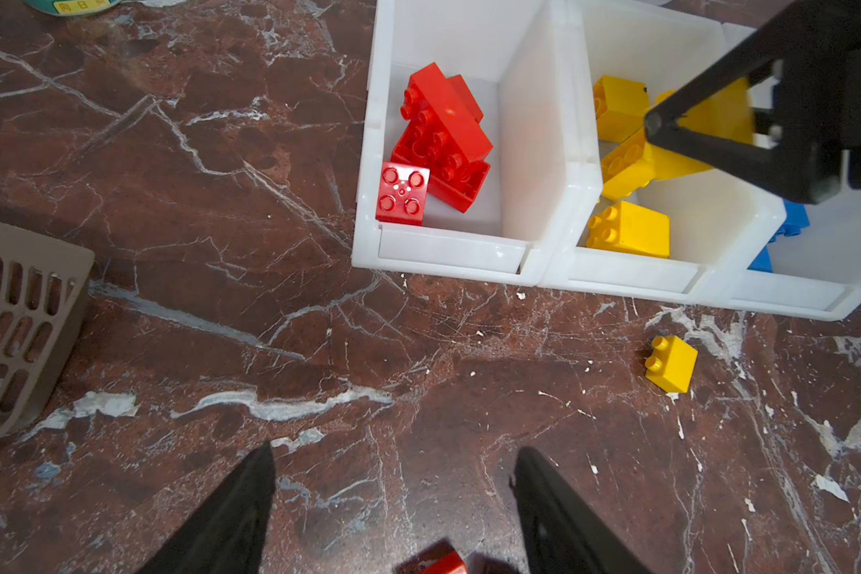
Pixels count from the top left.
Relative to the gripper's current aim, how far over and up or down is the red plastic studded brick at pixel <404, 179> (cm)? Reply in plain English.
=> Needs 0.9 centimeters right and 3.2 centimeters up to point at the red plastic studded brick at pixel <404, 179>.
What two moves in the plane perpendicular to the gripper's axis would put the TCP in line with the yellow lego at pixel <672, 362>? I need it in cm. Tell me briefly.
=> Shift 19.5 centimeters right and 8.0 centimeters down.
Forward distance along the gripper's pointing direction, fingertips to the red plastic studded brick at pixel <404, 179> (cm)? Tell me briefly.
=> Roughly 16.0 centimeters.
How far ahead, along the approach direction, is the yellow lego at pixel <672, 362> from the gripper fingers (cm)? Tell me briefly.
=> Approximately 12.8 centimeters.
